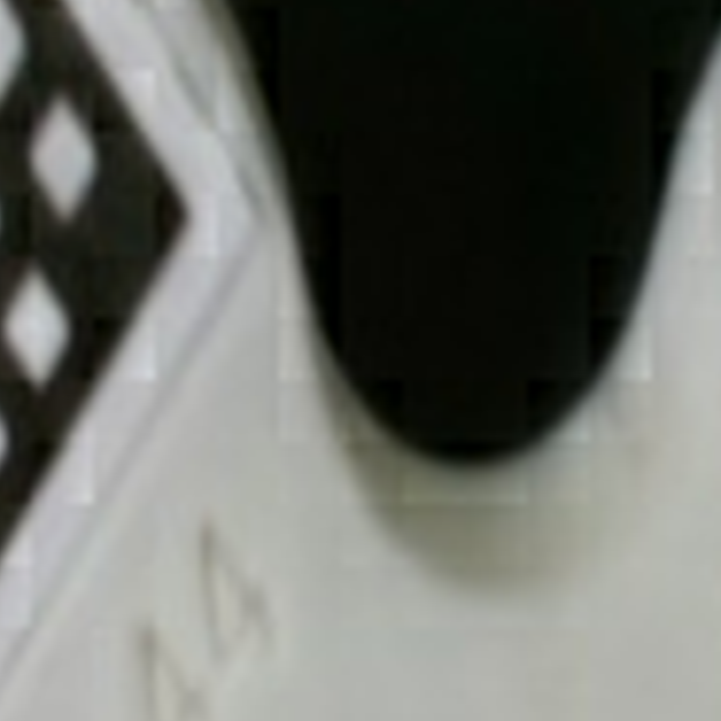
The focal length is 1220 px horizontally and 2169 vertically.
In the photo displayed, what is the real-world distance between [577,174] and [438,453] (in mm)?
19

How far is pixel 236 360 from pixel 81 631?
12mm

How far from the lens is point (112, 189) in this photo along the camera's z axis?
2.57 inches

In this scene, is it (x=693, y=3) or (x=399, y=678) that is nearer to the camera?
(x=399, y=678)

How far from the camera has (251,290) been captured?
0.067 metres

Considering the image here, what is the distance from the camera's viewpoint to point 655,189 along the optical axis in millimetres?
110

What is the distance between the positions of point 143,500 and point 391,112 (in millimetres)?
45

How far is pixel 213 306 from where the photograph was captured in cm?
6.7

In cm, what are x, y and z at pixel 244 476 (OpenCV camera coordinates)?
(-0.6, 0.4, 6.8)

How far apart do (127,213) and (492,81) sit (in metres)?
0.049

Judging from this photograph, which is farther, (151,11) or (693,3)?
(693,3)

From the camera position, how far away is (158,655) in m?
0.069

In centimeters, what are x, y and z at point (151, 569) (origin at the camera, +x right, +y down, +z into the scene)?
(-1.2, 0.7, 6.8)

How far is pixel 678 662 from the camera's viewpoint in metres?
0.072

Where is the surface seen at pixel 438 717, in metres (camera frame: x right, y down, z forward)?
(0.005, 0.012, 0.071)

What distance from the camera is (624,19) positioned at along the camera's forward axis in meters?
0.107

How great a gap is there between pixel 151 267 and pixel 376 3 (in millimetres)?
44

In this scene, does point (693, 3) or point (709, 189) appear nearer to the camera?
point (709, 189)

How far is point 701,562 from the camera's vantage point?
0.234 feet

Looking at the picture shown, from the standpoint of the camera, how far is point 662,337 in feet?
0.242
